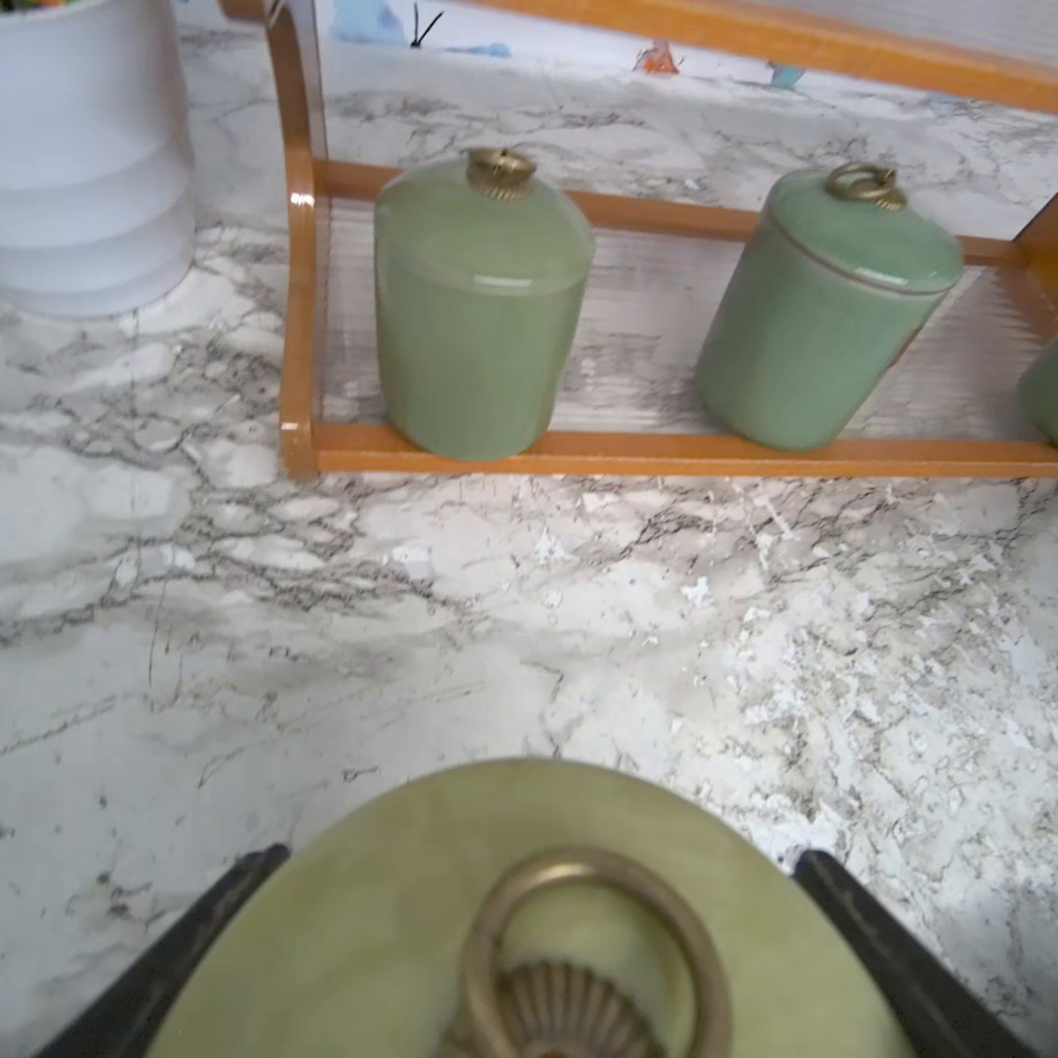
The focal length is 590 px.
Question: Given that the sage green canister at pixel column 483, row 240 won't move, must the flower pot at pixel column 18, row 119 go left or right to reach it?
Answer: Right

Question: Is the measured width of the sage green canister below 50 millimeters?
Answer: No

